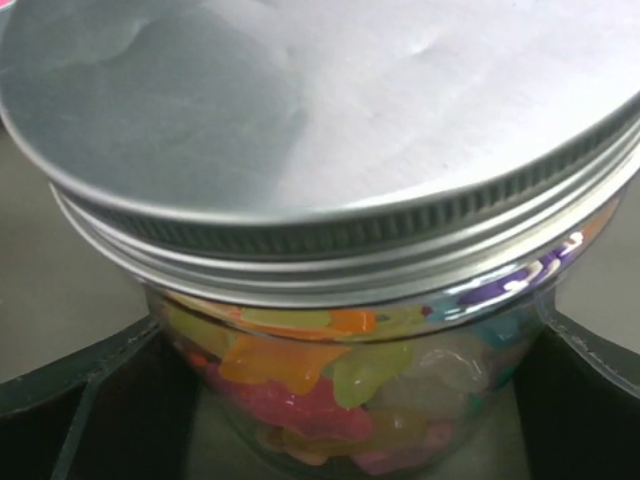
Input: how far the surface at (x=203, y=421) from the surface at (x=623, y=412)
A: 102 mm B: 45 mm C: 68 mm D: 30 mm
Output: A: 102 mm
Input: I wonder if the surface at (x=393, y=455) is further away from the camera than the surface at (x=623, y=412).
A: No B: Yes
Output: B: Yes
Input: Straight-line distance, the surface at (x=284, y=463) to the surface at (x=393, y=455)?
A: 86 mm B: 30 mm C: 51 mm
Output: B: 30 mm
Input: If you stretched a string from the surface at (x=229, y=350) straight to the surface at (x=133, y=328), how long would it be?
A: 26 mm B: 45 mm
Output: B: 45 mm
